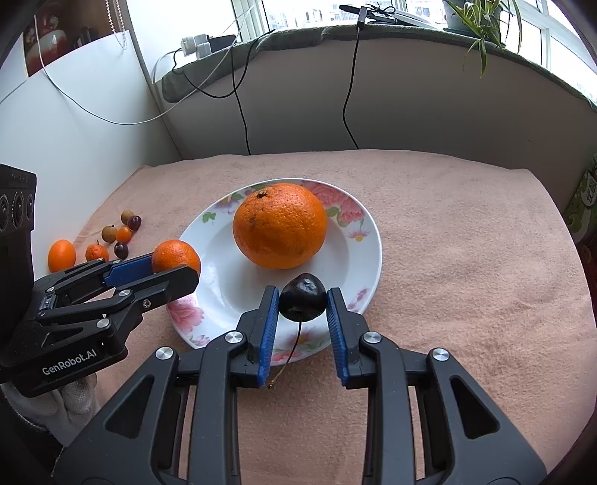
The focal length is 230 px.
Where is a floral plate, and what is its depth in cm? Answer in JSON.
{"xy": [231, 287], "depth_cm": 18.7}
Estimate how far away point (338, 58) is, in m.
0.308
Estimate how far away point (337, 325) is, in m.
0.088
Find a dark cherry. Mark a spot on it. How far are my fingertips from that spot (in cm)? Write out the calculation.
Where the fingertips would meet: pixel (302, 298), depth ≈ 12.9 cm
Dark cherry: pixel (303, 299), depth ≈ 11.0 cm
Ahead = object depth - fingertip depth = 11.0 - 12.9 = -1.9 cm
Right of the fingertips ≈ 0.1 cm
Down from the fingertips ≈ -0.5 cm
Straight-line distance = √(ahead² + right² + down²) = √((-1.9)² + 0.1² + (-0.5)²) = 2.0 cm
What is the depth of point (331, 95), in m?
0.363
